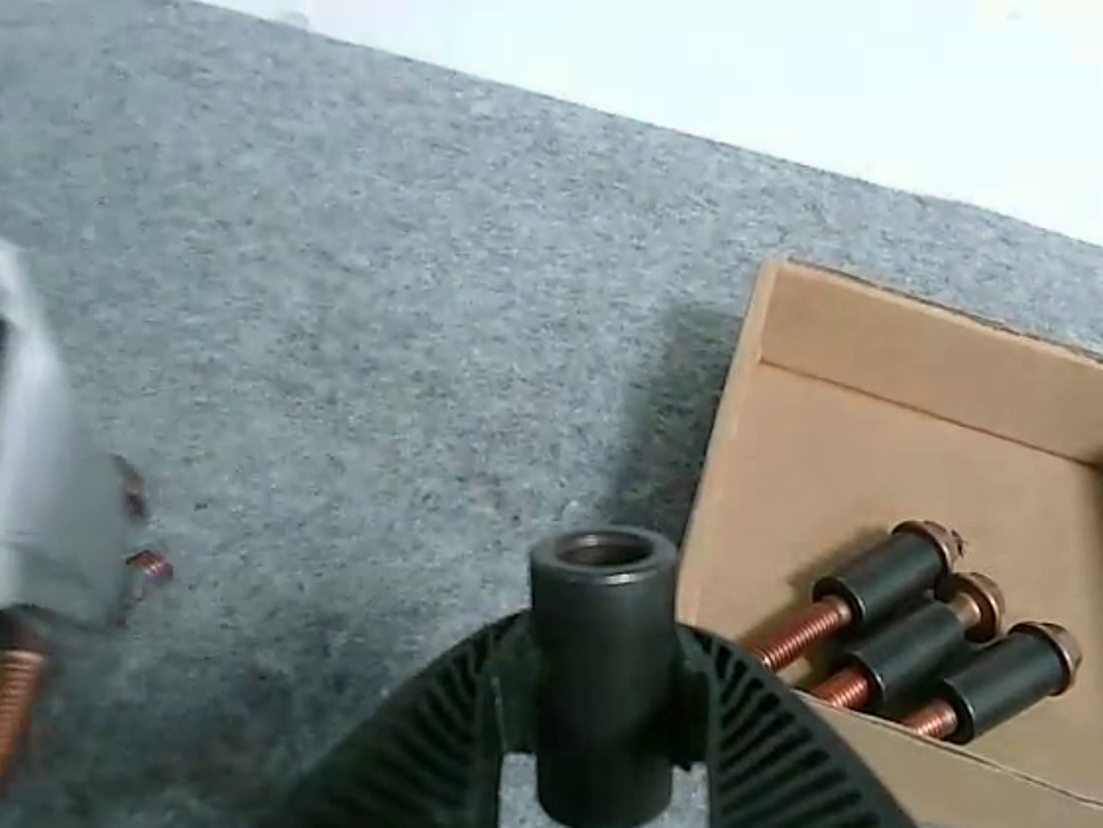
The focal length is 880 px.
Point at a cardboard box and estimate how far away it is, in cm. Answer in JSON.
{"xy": [879, 408], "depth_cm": 31.0}
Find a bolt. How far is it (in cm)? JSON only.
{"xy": [919, 551], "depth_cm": 24.5}
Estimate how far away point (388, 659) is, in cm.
20.8
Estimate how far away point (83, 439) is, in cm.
12.7
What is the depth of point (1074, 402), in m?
0.30
